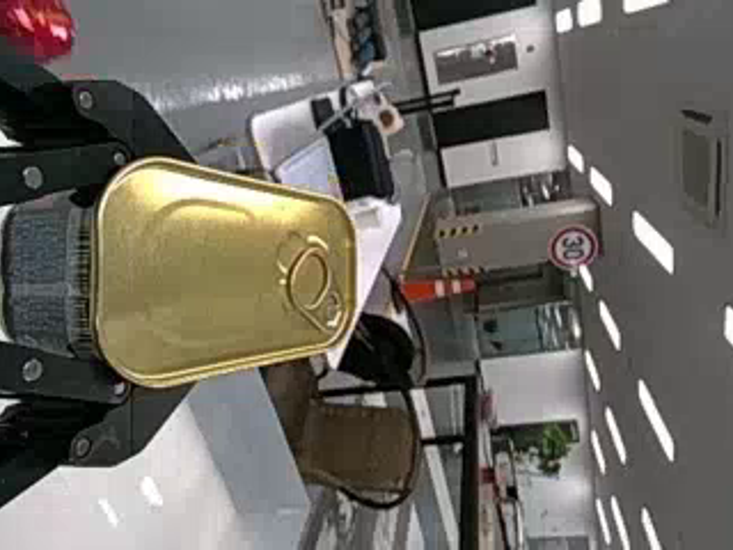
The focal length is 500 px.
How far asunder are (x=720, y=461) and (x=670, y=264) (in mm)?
1745

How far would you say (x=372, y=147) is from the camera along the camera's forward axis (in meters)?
1.352

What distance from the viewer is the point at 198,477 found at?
0.496 metres

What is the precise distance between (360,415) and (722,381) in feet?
11.204

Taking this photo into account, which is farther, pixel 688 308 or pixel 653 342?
pixel 653 342

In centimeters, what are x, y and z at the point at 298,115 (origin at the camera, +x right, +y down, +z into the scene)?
(-15.9, -38.3, 120.7)

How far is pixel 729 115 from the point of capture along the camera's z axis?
302.9cm

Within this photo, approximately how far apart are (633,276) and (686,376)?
5.156 feet

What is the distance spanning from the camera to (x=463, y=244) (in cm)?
758.3

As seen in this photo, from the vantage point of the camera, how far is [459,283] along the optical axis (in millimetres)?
4639

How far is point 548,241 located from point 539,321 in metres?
2.952

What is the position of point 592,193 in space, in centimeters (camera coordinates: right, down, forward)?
(337.6, -121.9, 712.2)

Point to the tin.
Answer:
(216, 276)

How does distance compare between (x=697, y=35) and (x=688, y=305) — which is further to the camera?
(x=688, y=305)

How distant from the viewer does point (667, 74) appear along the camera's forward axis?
3887mm

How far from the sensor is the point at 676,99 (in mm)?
3771

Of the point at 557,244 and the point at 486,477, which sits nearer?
the point at 486,477

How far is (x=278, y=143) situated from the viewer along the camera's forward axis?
3.544ft
